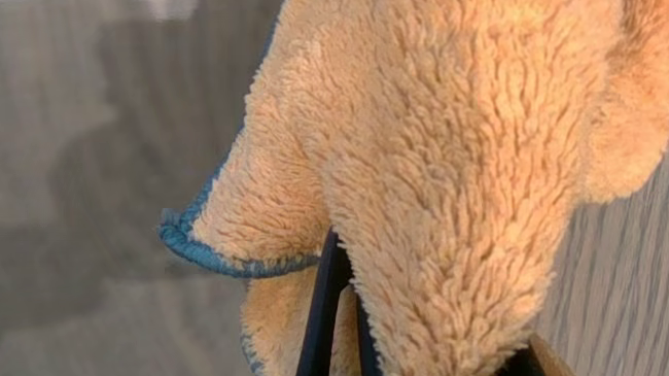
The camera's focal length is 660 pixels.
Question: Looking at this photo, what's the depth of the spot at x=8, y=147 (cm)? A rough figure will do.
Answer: approx. 21 cm

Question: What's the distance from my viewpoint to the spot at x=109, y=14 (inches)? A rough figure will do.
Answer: approx. 8 in

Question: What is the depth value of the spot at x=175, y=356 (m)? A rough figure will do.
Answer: approx. 0.25 m

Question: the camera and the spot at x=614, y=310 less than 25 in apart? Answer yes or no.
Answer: yes

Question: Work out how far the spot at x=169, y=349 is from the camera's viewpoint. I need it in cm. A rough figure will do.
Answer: approx. 25 cm

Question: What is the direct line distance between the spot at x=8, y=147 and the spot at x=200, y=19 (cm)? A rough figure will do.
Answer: approx. 7 cm

